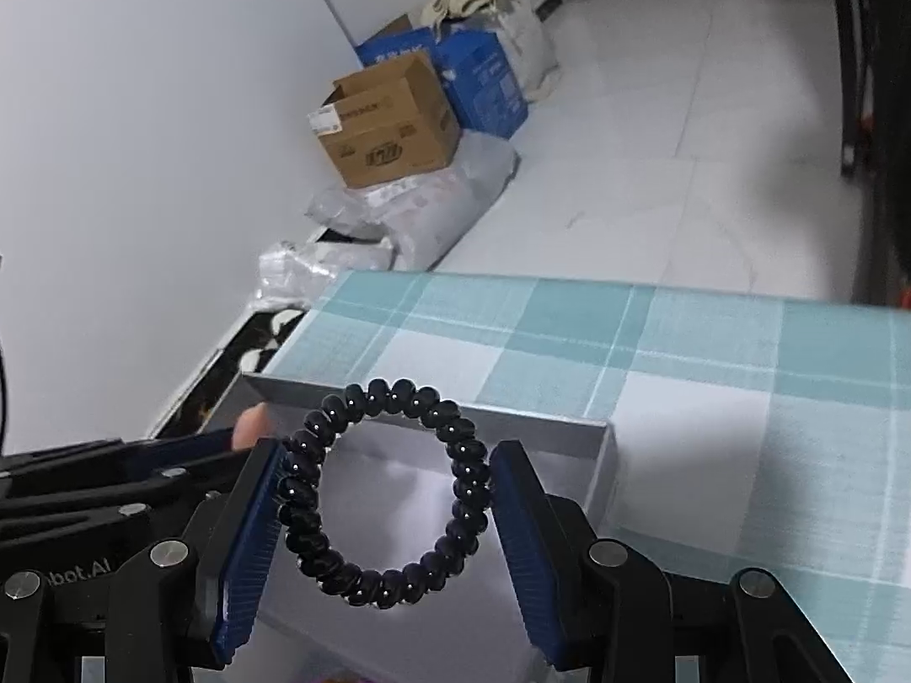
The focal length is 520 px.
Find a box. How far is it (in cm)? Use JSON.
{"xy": [388, 121], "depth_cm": 102.5}
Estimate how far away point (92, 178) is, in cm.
82.6
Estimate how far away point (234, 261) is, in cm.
108.1
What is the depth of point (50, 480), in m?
0.147
